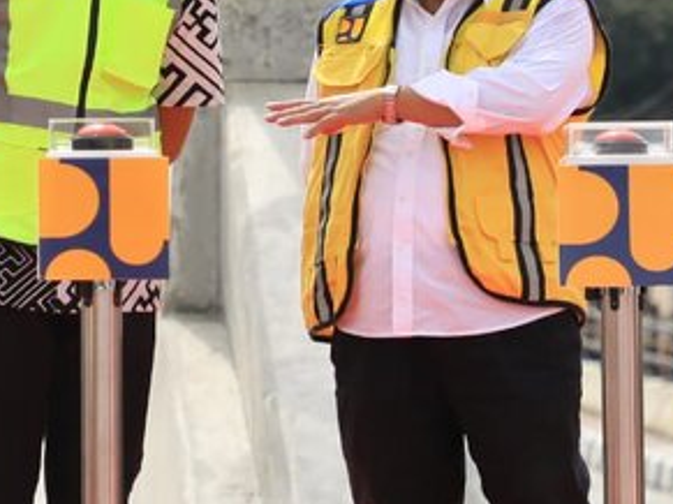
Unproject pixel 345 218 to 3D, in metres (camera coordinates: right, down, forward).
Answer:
(0.02, -0.06, 6.37)

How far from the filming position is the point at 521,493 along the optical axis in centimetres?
630

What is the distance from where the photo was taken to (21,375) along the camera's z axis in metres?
6.29

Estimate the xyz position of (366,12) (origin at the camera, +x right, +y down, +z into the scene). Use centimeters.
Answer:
(6, -45, 648)

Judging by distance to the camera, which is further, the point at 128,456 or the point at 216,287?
the point at 216,287

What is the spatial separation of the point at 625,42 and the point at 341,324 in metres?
60.0

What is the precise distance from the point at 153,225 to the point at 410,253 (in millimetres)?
789

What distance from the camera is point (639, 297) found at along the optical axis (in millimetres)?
5860

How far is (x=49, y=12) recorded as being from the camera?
6.25 m

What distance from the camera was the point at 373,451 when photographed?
6367mm

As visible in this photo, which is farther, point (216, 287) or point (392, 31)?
point (216, 287)

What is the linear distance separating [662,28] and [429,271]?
59.7 m

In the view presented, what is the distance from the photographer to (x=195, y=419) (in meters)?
10.3

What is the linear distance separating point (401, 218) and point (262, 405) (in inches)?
138

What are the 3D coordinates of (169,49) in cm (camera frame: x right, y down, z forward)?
(-31, -37, 643)

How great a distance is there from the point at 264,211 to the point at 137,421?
13.2 feet

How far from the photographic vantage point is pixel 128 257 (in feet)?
18.4

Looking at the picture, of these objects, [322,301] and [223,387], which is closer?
[322,301]

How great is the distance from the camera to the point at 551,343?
249 inches

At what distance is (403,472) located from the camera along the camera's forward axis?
6363 millimetres

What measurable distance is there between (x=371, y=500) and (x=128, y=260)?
99 centimetres
